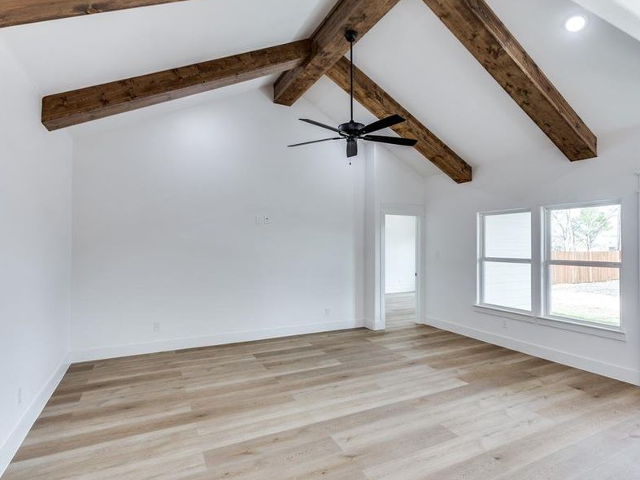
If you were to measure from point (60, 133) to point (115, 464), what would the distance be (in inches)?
131

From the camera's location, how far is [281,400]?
336 cm

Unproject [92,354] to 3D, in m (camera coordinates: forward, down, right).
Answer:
(4.51, 1.45, -2.87)

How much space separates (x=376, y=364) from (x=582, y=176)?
11.1 feet

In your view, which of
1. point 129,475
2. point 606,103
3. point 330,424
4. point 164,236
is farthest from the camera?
point 164,236

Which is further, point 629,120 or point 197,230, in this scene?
point 197,230

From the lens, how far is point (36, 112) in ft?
9.90

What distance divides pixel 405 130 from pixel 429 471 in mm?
4367

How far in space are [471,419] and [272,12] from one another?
410 centimetres

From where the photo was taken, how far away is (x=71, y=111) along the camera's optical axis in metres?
3.23

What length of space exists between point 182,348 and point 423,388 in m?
3.29

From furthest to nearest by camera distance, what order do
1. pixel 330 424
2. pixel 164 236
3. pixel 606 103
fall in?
1. pixel 164 236
2. pixel 606 103
3. pixel 330 424

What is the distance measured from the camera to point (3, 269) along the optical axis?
2.41 meters

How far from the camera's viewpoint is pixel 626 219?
3.63 m

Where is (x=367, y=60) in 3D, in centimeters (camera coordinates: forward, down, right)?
(451, -236, 63)

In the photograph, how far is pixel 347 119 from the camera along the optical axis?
5.80 metres

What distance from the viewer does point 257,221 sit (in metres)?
5.40

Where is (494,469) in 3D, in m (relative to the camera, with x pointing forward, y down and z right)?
(2.27, 1.54, 1.18)

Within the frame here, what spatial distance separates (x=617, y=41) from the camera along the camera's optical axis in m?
2.89

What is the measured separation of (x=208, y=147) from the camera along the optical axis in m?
5.12

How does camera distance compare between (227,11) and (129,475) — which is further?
(227,11)

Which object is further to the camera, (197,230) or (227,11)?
(197,230)

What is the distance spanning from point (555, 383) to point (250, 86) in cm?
543
